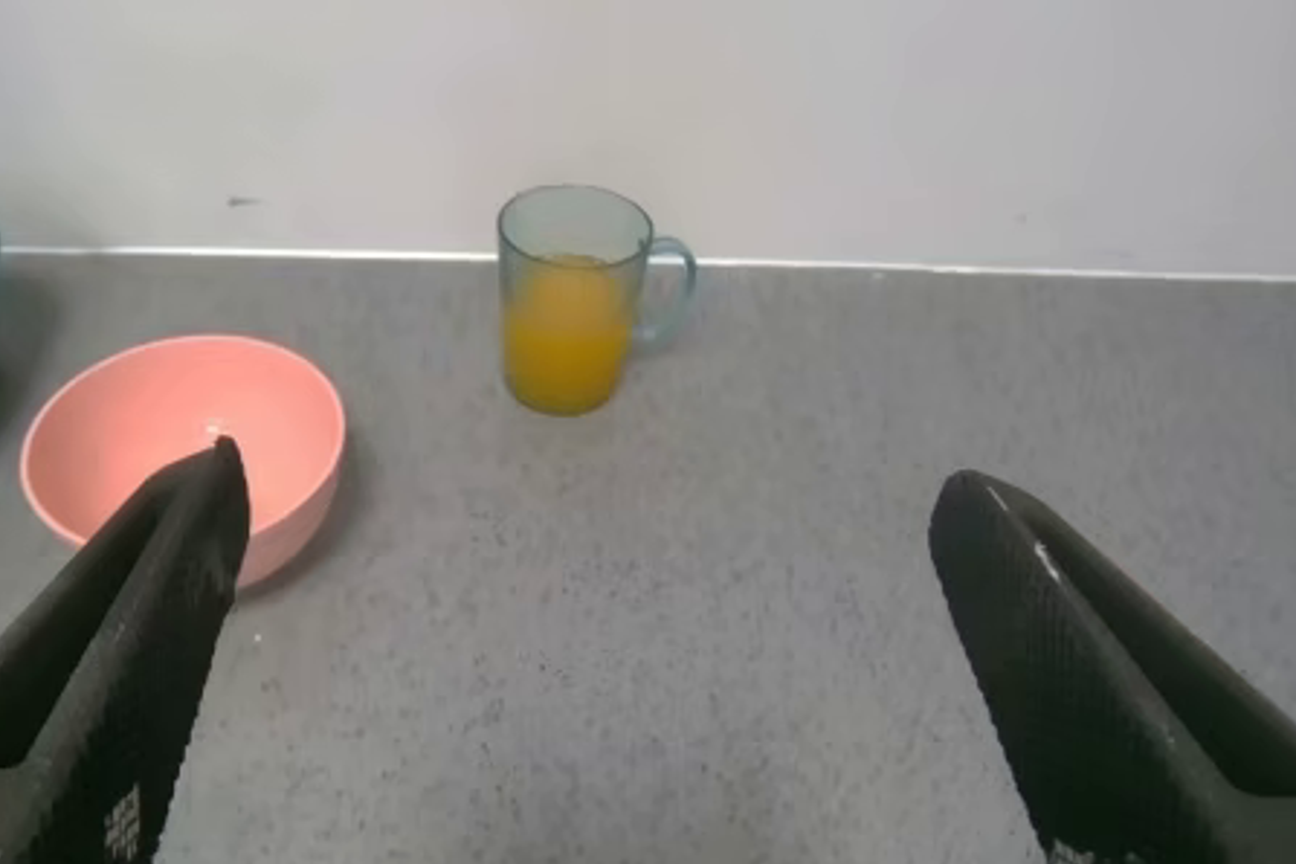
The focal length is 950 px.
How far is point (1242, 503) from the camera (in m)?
0.534
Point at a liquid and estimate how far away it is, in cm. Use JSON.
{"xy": [569, 302], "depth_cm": 49.7}
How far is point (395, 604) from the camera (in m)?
0.470
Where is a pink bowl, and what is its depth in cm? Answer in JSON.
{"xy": [189, 389], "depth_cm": 49.9}
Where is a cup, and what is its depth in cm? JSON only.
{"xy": [578, 360], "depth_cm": 53.1}
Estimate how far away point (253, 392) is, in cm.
49.7
